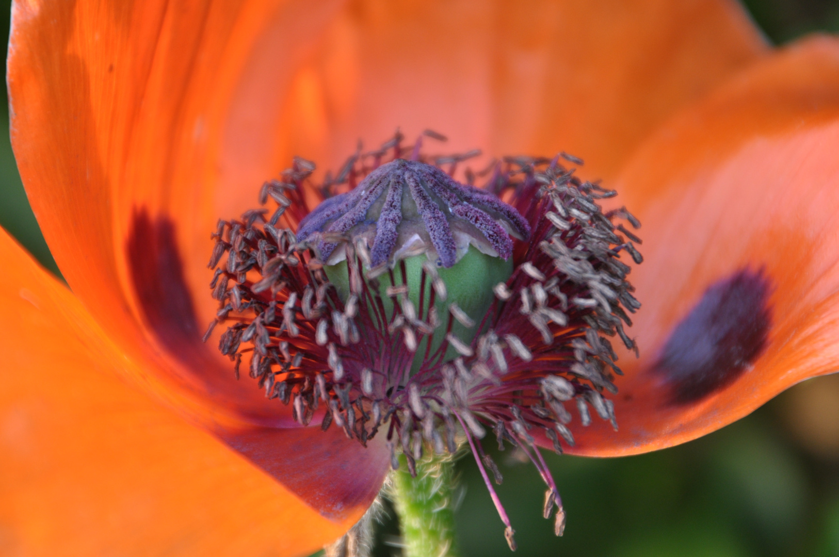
(1) In the real world, how wide is the ring of anthers, in m? Number only.
Solution: 0.044
(2) What depth does the camera see the ring of anthers at, in m? Number only.
Solution: 0.134
